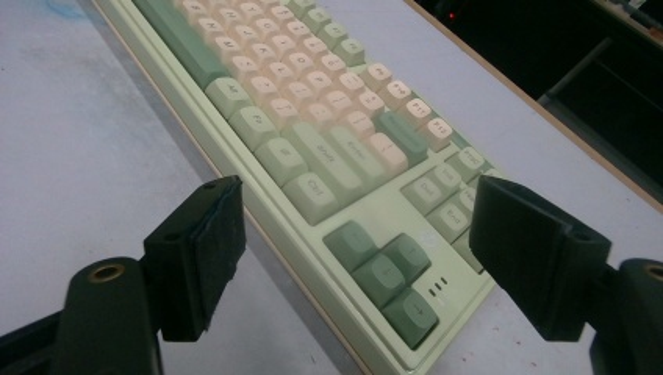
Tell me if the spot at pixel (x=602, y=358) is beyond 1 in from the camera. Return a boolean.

true

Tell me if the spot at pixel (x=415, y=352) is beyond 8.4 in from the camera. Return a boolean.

false

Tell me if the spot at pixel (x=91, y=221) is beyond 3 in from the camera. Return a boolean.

true

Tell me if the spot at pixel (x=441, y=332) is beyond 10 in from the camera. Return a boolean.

false

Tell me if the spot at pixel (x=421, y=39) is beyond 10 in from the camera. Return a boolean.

true

